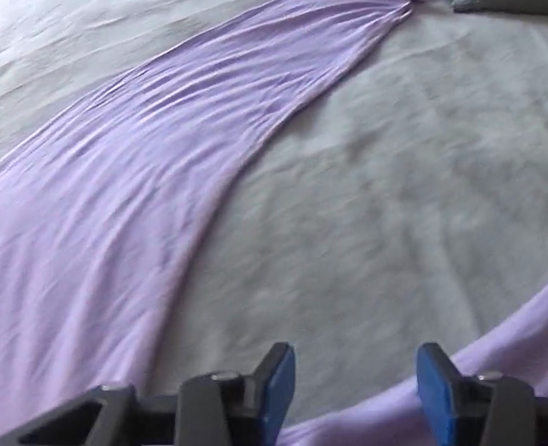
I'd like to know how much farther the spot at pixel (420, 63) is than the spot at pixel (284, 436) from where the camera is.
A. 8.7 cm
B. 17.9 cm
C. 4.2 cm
B
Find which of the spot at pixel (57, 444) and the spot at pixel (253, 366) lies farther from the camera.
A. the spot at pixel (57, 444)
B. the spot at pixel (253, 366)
B
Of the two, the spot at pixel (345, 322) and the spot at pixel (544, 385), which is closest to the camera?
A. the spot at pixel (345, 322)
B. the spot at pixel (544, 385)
B
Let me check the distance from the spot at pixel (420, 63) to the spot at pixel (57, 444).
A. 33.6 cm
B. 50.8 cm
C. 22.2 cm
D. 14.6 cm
A
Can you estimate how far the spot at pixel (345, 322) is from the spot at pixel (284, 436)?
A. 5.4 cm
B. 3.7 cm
A
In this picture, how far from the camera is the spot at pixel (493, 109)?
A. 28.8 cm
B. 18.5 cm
A
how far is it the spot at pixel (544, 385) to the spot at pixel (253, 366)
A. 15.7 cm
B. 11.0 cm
B
